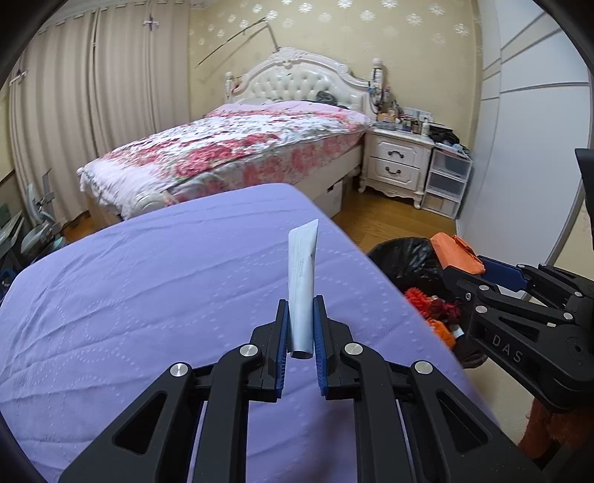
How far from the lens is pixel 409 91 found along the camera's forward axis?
1470 millimetres

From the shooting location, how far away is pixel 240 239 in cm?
28.5

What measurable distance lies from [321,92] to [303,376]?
223.9 cm

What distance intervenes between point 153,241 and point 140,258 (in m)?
0.038

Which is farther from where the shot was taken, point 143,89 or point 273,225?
point 143,89

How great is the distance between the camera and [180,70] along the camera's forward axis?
1990mm

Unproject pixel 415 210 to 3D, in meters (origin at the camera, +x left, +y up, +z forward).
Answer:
(-0.909, 0.307, 1.627)

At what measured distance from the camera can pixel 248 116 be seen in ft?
5.248

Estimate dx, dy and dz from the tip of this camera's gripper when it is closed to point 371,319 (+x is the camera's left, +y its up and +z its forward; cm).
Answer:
(-6.3, -2.7, 5.8)

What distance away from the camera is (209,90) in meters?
2.439

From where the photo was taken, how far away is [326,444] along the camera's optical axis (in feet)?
0.359

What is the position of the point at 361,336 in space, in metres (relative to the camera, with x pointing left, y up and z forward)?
(-0.051, -0.072, 0.176)

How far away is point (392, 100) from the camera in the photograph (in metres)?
1.576

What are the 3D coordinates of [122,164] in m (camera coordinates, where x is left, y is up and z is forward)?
(0.764, 0.364, 0.707)

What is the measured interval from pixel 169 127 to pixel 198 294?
3104 millimetres

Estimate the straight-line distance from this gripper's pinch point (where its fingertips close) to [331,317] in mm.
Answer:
72

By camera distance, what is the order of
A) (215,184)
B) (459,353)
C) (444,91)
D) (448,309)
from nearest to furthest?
(459,353)
(448,309)
(215,184)
(444,91)

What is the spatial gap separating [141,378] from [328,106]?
186.3 cm

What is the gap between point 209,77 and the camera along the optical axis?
2308 mm

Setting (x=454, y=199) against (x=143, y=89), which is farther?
(x=143, y=89)

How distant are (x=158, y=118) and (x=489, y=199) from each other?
10.853 ft

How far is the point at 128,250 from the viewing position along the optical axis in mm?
271

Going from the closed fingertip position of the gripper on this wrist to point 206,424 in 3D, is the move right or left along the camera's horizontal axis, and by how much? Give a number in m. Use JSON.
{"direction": "left", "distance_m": 0.024}

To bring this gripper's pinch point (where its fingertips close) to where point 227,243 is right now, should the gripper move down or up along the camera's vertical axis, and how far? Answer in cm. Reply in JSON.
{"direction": "up", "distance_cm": 4.2}

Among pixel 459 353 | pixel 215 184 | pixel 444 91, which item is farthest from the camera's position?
pixel 444 91

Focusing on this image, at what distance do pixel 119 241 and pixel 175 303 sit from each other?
203mm

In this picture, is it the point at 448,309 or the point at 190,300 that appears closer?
the point at 190,300
